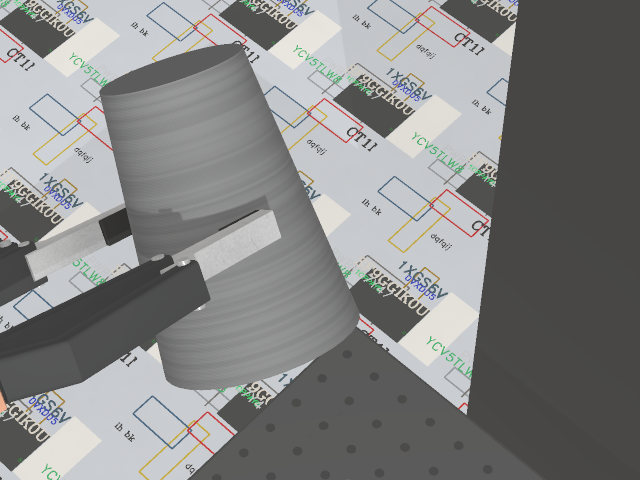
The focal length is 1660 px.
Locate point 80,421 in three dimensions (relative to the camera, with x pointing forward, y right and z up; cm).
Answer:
(188.2, -27.1, -20.5)

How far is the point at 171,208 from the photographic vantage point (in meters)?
0.595

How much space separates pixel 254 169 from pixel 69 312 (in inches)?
3.85

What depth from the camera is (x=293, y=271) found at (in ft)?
1.984

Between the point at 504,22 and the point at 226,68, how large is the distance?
1625mm

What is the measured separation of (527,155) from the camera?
2.972ft

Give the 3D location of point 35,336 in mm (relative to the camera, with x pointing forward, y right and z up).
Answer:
(528, -90, -31)

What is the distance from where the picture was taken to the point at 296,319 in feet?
1.985

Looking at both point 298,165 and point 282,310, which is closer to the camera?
point 282,310

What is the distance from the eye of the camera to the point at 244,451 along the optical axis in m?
0.840

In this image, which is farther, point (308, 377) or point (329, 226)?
point (329, 226)

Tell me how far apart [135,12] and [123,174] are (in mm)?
1626

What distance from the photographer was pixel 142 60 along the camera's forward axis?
215.6 centimetres

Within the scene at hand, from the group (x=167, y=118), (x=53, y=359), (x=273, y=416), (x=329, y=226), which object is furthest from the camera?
(x=329, y=226)

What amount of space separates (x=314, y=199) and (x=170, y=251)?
1437 mm

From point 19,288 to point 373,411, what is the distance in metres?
0.276

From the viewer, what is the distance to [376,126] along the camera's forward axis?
209.3cm

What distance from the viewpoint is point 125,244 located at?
200.6 centimetres

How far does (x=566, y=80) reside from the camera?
32.74 inches

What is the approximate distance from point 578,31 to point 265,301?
0.272 m

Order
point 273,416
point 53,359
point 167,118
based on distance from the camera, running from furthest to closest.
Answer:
point 273,416 > point 167,118 > point 53,359

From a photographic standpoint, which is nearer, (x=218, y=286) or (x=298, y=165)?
(x=218, y=286)

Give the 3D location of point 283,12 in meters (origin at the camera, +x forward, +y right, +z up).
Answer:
(2.194, -0.048, 0.300)
